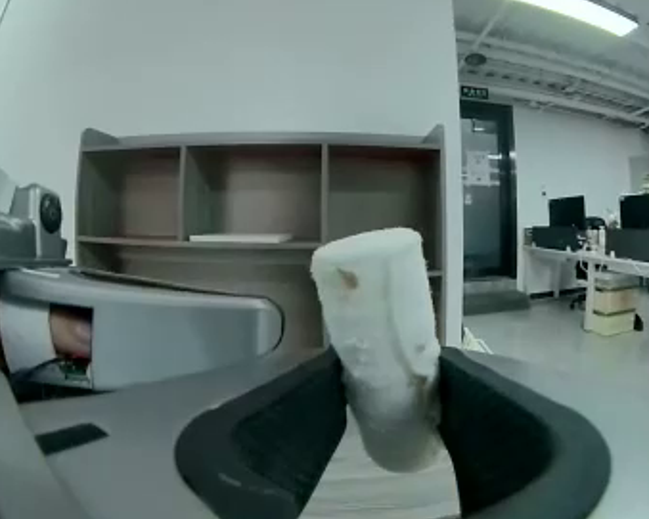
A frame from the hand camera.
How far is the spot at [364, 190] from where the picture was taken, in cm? Approx. 70.1 centimeters.
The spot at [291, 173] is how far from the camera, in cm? Approx. 70.8 centimeters.
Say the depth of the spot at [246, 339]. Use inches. Approx. 4.7 inches.
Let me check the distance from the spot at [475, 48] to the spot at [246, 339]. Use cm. Approx. 285.9 centimeters.
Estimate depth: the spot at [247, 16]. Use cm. Approx. 64.6 centimeters.
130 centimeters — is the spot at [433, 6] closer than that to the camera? Yep.
